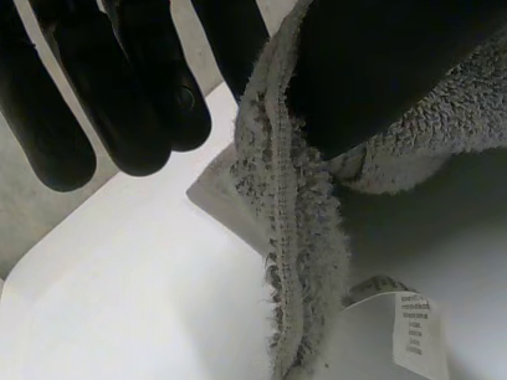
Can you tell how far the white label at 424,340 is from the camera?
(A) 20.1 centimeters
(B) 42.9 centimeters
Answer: A
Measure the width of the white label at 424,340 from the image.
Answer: 2.1 centimeters.
